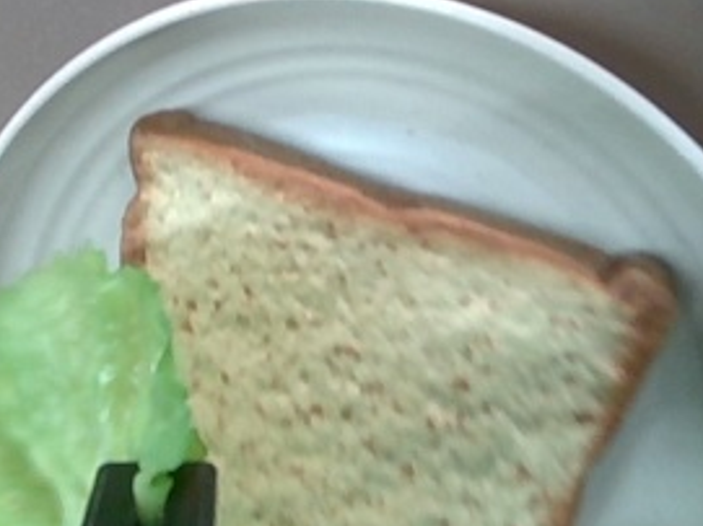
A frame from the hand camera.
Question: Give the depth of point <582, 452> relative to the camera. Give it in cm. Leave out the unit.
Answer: 20.6

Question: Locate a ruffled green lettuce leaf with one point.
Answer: <40, 402>

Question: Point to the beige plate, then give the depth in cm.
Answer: <686, 182>, 18.9 centimeters

